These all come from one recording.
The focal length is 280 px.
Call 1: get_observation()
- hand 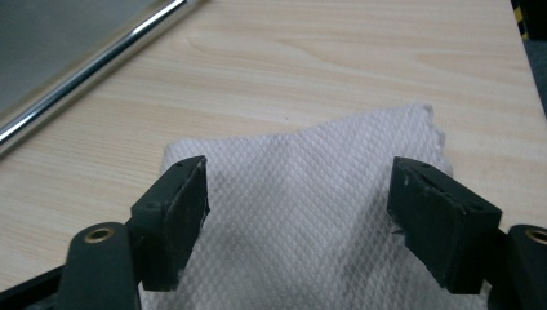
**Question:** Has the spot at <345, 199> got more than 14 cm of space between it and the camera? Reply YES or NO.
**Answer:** NO

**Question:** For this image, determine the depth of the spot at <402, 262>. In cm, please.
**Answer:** ~8.7 cm

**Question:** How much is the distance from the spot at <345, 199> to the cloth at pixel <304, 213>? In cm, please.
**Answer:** ~1.6 cm

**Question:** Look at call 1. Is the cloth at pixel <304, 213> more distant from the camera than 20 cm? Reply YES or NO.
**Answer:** NO

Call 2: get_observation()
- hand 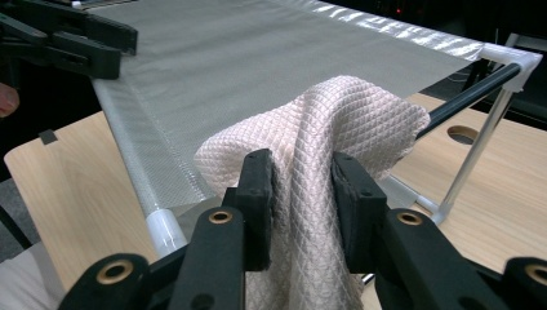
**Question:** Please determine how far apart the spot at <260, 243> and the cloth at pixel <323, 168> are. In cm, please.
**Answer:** ~3.2 cm

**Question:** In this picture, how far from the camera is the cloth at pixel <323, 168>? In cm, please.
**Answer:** ~9.0 cm

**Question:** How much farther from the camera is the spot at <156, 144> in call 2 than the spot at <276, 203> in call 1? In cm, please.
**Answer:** 6.1 cm

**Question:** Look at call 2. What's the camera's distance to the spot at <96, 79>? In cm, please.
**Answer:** ~20.5 cm

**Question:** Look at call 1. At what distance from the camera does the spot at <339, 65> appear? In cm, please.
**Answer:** ~17.2 cm

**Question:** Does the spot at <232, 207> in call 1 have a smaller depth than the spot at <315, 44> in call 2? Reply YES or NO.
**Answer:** YES

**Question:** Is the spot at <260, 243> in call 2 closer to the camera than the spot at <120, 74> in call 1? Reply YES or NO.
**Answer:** YES

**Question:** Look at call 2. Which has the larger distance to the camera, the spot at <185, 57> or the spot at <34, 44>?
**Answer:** the spot at <185, 57>

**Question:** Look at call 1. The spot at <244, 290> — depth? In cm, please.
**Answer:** ~8.8 cm

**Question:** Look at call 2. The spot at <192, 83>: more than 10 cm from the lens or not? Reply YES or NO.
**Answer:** YES

